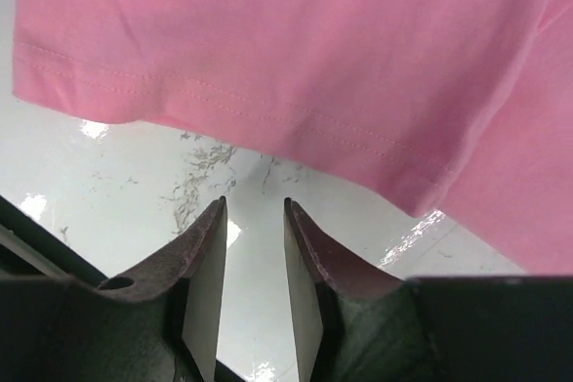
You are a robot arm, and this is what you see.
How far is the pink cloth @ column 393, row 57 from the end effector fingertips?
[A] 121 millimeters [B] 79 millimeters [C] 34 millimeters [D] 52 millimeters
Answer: [B] 79 millimeters
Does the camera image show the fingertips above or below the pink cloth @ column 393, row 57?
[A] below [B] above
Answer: [A] below
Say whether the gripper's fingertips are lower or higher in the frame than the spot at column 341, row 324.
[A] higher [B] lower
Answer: [A] higher
